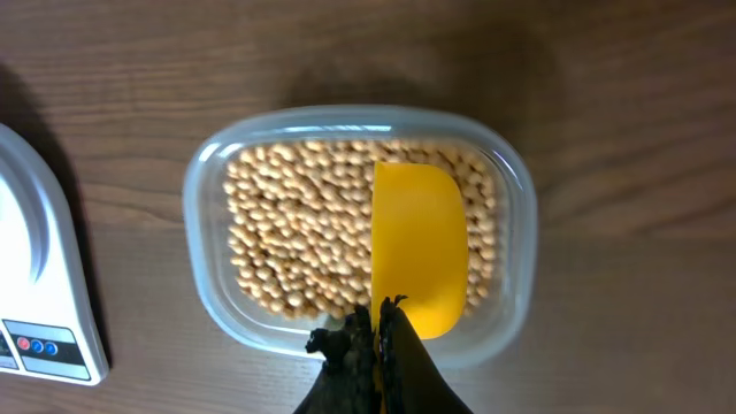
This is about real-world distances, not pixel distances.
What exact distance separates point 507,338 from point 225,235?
0.15 meters

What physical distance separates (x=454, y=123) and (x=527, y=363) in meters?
0.18

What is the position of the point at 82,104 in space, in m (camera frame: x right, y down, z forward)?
(-0.198, -0.071, 0.260)

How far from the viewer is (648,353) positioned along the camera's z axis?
0.751 feet

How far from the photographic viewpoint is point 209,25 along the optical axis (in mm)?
230

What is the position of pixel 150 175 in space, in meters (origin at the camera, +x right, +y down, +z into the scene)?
(-0.152, -0.021, 0.264)

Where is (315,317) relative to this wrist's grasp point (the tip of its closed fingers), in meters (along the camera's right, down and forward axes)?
(-0.026, 0.025, 0.105)

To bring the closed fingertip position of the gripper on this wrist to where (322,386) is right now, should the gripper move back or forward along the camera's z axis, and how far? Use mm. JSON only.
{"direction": "back", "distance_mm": 30}

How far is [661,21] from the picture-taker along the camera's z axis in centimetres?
18.6

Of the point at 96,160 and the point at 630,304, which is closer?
the point at 630,304

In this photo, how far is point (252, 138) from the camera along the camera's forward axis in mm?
171

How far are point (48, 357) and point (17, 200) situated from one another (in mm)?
144

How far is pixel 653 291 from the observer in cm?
21.9

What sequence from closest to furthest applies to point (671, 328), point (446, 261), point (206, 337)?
point (446, 261)
point (671, 328)
point (206, 337)

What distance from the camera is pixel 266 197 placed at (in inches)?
7.62

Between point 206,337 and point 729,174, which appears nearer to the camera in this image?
point 729,174

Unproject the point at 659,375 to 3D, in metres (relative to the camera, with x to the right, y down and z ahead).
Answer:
(0.184, 0.106, 0.231)

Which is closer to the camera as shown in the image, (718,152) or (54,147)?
(718,152)

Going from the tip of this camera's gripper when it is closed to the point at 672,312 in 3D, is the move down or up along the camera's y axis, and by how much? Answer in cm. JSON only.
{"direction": "down", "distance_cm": 2.9}

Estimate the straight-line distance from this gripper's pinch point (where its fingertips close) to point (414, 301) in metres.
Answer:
0.03

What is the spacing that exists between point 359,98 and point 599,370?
0.23m

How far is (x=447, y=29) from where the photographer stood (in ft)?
0.68

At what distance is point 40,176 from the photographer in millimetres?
259

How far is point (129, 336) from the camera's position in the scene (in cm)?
30.7

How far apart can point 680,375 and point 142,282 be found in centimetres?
37.7

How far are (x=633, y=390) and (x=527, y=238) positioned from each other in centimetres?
16.8

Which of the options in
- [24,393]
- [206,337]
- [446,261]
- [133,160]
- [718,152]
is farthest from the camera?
[24,393]
